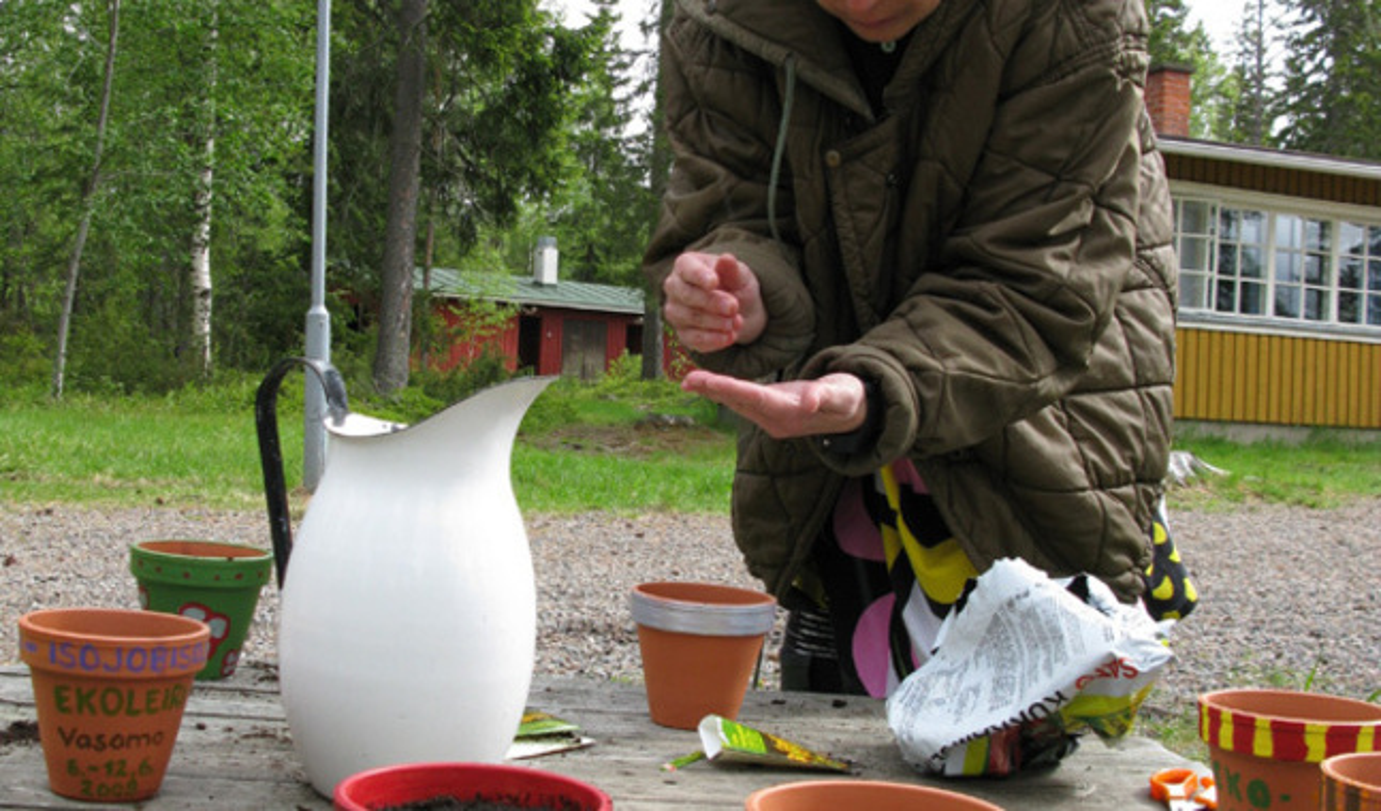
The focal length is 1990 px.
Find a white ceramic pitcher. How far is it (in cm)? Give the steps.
Location: (406, 585)
Edges: (393, 760), (419, 423)
Size in the image = √((419 - 393)² + (760 - 423)²) = 338 px
True size ≈ 26.0 cm
Distance = focal length · true size / size in the image = 1990 · 26.0 / 338 = 153.1 cm
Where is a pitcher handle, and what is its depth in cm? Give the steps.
Location: (276, 449)
Edges: (278, 585), (302, 359)
Size in the image = √((302 - 278)² + (585 - 359)²) = 227 px
True size ≈ 19.2 cm
Distance = focal length · true size / size in the image = 1990 · 19.2 / 227 = 168.3 cm
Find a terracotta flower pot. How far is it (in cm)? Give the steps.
Location: (109, 694)
Edges: (101, 799), (116, 611)
Size in the image = √((116 - 101)² + (799 - 611)²) = 189 px
True size ≈ 14.2 cm
Distance = focal length · true size / size in the image = 1990 · 14.2 / 189 = 149.5 cm
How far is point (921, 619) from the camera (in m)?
2.199
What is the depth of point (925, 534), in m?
2.164
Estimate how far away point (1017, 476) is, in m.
2.035
